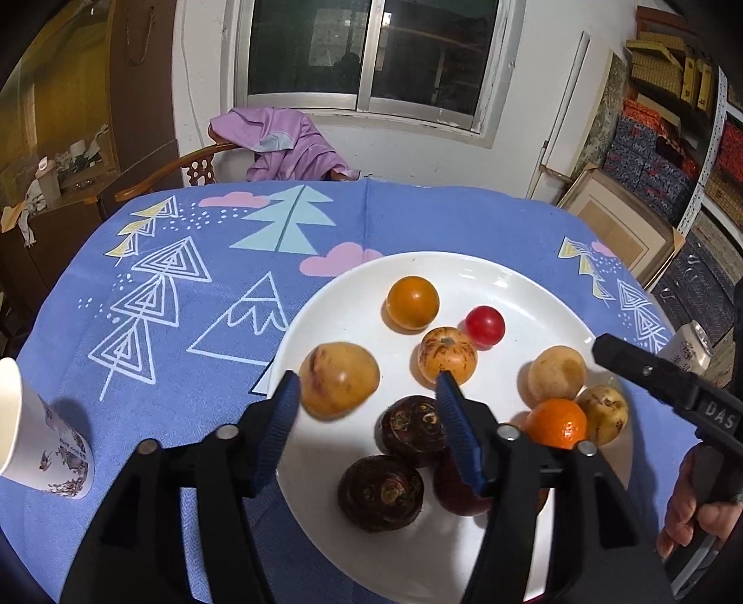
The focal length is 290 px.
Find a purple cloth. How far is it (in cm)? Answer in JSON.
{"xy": [290, 147], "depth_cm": 73.4}
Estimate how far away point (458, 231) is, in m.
0.327
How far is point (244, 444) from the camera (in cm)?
6.9
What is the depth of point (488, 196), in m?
0.424
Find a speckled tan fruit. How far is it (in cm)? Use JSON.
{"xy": [339, 374], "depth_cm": 14.0}
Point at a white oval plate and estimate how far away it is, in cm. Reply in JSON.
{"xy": [318, 460], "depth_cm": 13.3}
